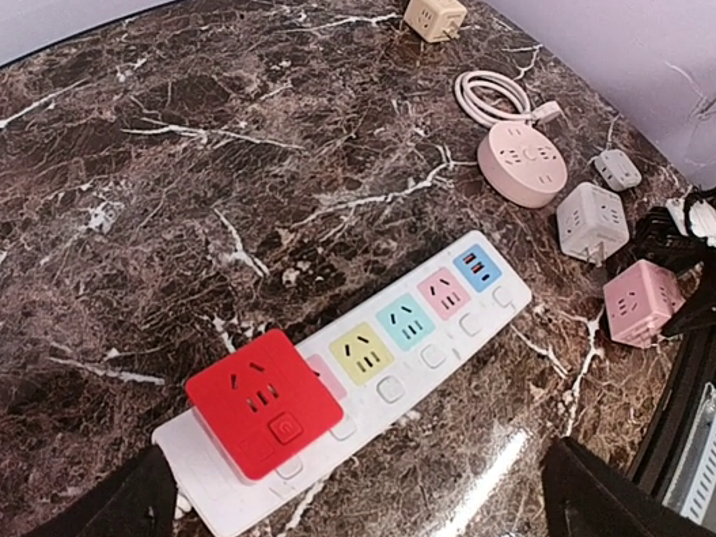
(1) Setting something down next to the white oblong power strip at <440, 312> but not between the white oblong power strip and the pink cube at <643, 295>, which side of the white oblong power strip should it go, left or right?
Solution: left
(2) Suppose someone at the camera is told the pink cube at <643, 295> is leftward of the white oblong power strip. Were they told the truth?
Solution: no
